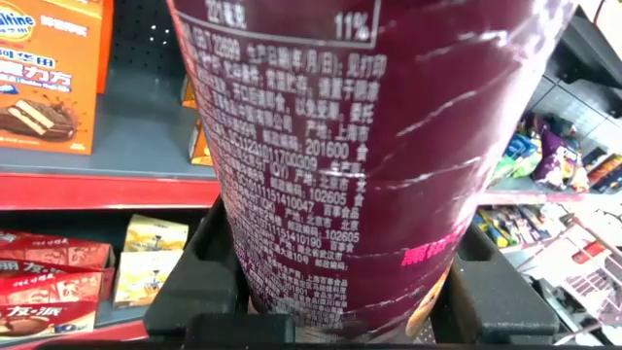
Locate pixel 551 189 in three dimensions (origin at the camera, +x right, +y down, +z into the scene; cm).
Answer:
(89.1, 4.8, 114.0)

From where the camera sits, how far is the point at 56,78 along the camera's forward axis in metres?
0.321

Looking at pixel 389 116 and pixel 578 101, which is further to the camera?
pixel 578 101

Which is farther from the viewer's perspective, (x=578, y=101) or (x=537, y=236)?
(x=537, y=236)

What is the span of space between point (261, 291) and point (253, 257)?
1.1cm

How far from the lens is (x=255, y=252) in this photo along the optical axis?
70 millimetres

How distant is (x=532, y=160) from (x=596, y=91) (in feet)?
1.416

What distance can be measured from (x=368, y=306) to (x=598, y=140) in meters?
1.891

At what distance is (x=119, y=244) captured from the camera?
2.123ft

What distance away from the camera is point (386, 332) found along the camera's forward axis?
0.080 meters

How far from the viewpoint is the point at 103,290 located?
58.4cm

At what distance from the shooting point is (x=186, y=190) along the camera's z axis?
432 mm

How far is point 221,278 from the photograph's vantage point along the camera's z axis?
0.264ft

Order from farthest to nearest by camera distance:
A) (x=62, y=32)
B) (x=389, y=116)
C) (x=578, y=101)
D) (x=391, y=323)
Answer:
(x=578, y=101), (x=62, y=32), (x=391, y=323), (x=389, y=116)

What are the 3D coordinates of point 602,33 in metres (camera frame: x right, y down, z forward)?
(0.544, -0.260, 0.578)

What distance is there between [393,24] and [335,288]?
51mm

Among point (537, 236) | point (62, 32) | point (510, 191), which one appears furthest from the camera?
point (537, 236)

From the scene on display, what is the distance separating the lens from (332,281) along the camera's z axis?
0.066m

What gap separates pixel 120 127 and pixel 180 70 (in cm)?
20.1

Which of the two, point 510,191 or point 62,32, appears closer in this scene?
point 62,32

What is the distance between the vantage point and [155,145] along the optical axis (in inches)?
17.61

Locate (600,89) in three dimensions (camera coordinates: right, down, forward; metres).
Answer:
(1.068, -0.310, 1.141)

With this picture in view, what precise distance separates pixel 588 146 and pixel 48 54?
1.900m
